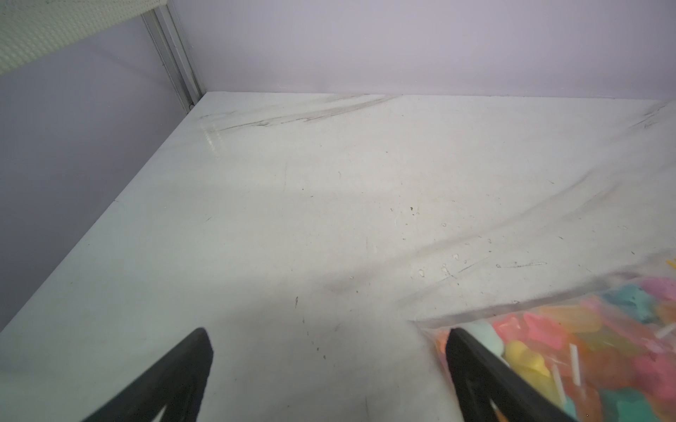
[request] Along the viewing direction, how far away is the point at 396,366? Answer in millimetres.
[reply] 142 millimetres
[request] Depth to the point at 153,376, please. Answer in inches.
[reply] 2.6 inches
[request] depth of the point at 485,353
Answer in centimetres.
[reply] 7.9 centimetres
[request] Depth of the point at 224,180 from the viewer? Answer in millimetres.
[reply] 251 millimetres
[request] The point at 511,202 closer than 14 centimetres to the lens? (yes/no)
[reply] No
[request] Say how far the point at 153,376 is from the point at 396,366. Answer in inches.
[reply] 4.9 inches
